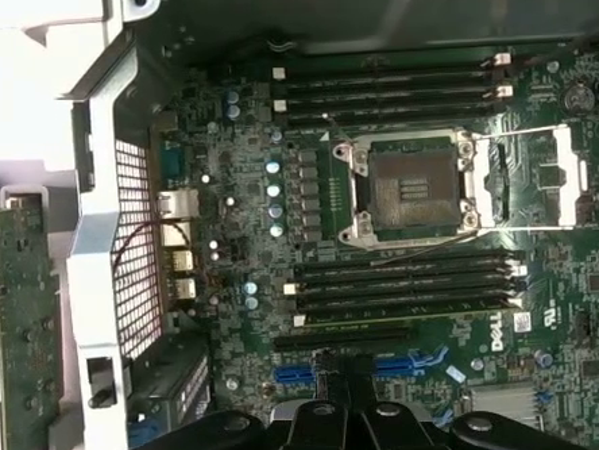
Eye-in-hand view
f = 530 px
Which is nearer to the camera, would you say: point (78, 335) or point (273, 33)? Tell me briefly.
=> Point (78, 335) is closest.
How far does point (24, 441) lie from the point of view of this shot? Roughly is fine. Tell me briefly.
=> The camera is 31 centimetres from point (24, 441).
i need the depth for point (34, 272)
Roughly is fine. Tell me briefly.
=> Maybe 32 centimetres.
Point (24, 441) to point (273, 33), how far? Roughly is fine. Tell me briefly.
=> My estimate is 28 centimetres.
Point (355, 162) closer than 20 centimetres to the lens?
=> No
